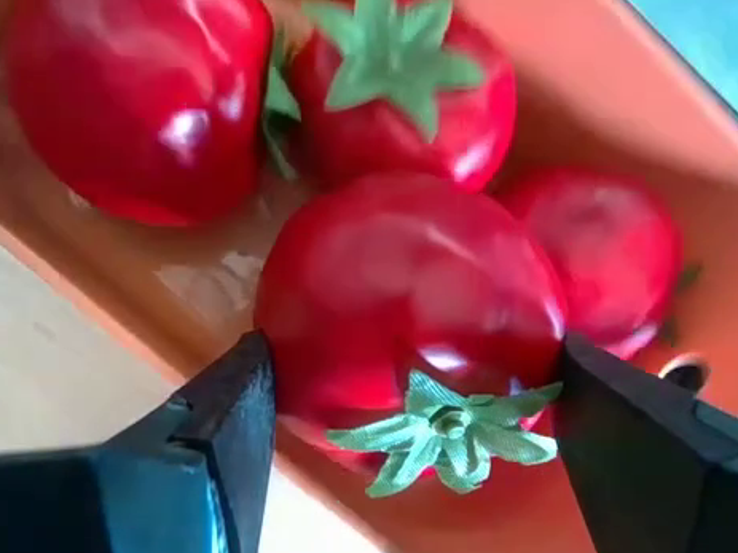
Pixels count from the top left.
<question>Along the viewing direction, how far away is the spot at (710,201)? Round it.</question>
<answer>0.14 meters.</answer>
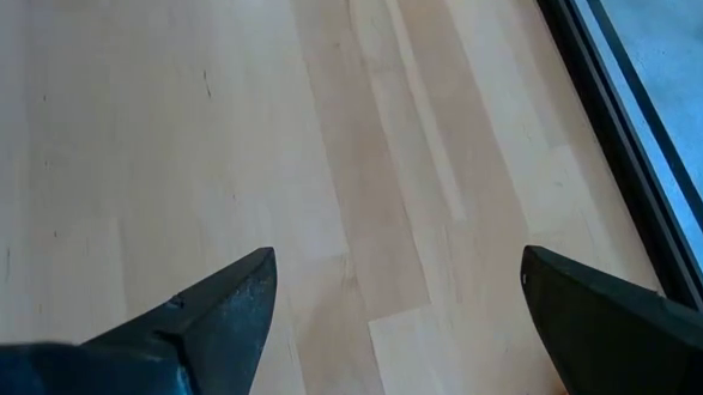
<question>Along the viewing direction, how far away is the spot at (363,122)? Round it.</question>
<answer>0.30 meters.</answer>
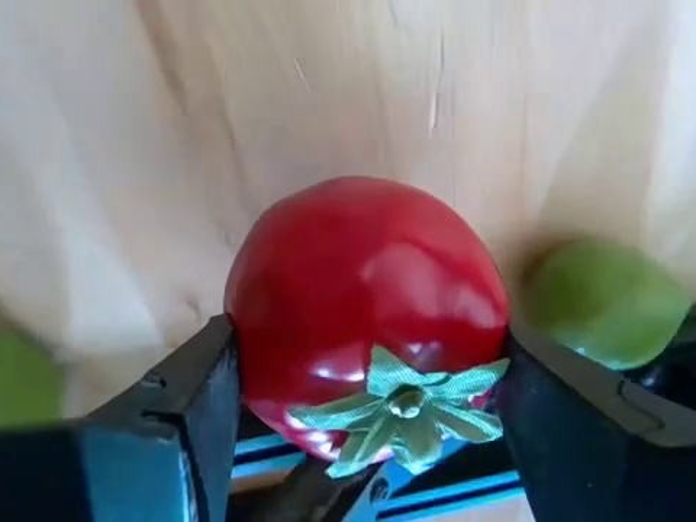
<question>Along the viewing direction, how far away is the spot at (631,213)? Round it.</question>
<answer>0.16 meters.</answer>
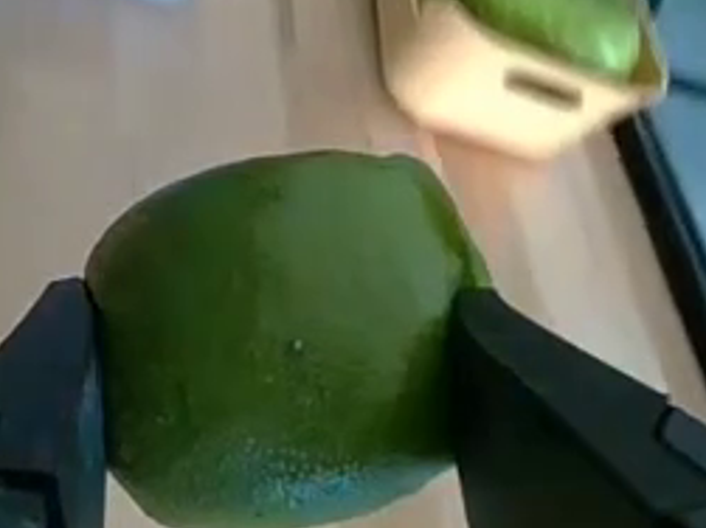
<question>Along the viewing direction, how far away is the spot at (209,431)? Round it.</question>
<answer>0.09 meters.</answer>
